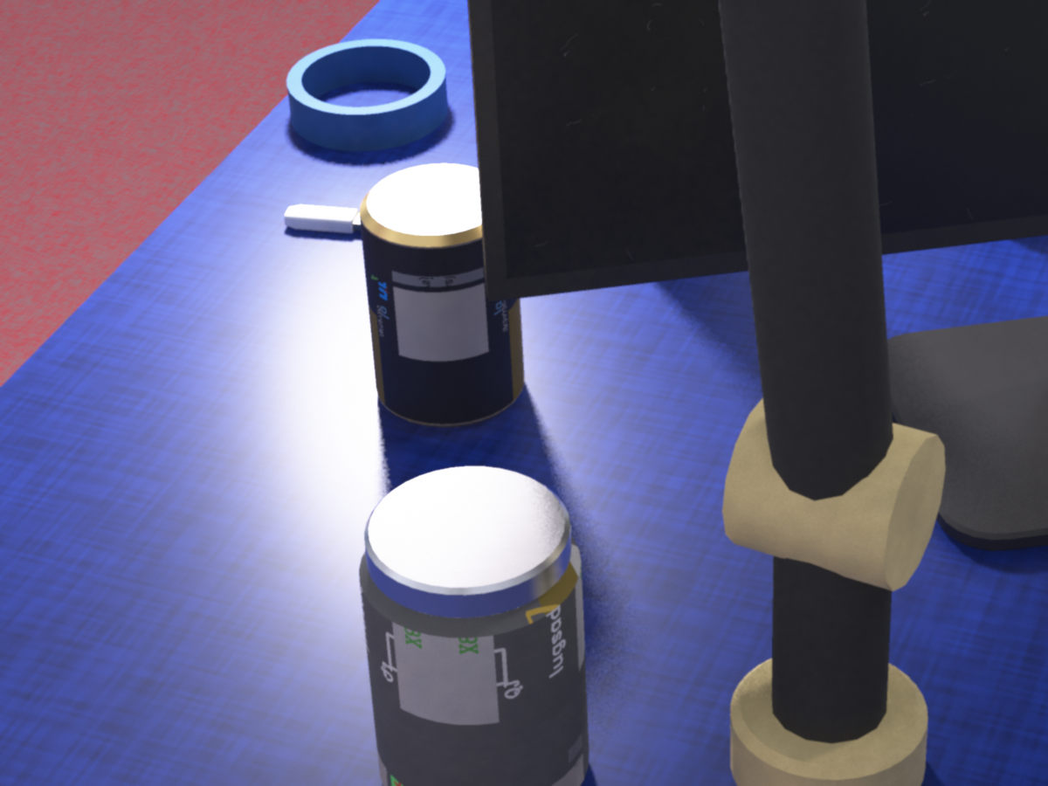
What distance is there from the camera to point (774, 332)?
90.4 cm

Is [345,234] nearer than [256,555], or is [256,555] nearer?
[256,555]

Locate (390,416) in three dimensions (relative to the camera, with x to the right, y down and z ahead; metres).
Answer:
(-0.065, 0.011, 1.285)

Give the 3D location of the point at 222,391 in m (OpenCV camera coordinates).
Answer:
(-0.151, -0.001, 1.309)

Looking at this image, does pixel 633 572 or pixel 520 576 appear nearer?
pixel 520 576

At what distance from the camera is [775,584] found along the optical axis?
39.52 inches

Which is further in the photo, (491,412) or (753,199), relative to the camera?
(491,412)

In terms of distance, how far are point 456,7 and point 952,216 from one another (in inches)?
22.10

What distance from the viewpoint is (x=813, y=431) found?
3.054 ft

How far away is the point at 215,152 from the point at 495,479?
185.7 centimetres

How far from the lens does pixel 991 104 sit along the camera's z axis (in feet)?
3.73

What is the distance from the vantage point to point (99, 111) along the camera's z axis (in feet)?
9.58

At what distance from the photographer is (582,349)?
132.5 cm

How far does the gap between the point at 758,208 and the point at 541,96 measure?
254mm

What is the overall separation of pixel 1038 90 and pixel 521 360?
0.29 meters

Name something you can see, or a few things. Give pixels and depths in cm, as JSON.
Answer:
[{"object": "jar", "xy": [475, 633], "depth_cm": 97.9}, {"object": "can", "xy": [436, 301], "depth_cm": 122.8}]

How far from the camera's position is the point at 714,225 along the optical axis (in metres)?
1.15

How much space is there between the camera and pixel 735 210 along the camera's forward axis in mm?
1147
